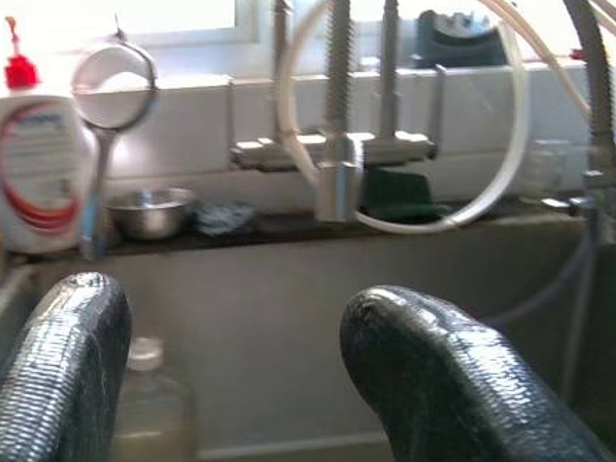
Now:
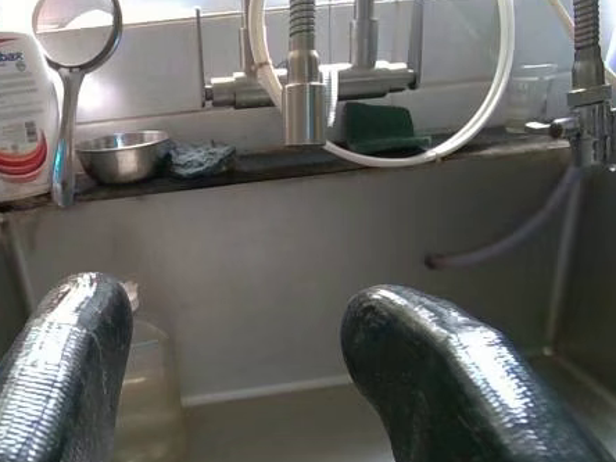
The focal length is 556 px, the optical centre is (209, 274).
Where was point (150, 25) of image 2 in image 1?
[183, 91]
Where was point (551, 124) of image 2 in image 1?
[569, 202]
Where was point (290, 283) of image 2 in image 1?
[308, 342]
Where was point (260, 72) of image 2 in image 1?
[286, 140]
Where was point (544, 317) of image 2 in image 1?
[558, 383]
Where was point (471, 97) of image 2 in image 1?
[486, 167]
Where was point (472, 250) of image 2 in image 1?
[487, 315]
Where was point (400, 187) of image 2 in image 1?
[418, 253]
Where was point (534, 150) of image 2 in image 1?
[549, 221]
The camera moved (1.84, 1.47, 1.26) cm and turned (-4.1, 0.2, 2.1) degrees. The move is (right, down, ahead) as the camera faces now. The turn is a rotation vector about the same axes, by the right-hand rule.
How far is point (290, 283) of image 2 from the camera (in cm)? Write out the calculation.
In image 1: (308, 342)
Lens distortion: small
Corrected for the turn = (308, 342) rotated by (4.1, -0.2, -2.1) degrees = (307, 298)
Disparity in x = 307 − 290 = 17 px
Pixels from centre = 307 − 209 = 98 px
Depth = (focal length × move right − pixels from centre × move ahead) / disparity = (556 × 1.84 − 98 × 1.26) / 17 = (1023.04 − 123.48) / 17 = 899.56 / 17 = 52.9 cm
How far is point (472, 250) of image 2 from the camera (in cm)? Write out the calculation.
In image 1: (487, 315)
Lens distortion: small
Corrected for the turn = (487, 315) rotated by (4.1, -0.2, -2.1) degrees = (485, 265)
Disparity in y = 265 − 250 = 15 px
Pixels from centre = 265 − 274 = -9 px
Depth = (focal length × move down − pixels from centre × move ahead) / disparity = (556 × 1.47 − (-9) × 1.26) / 15 = (817.32 − (-11.34)) / 15 = 828.66 / 15 = 55.2 cm
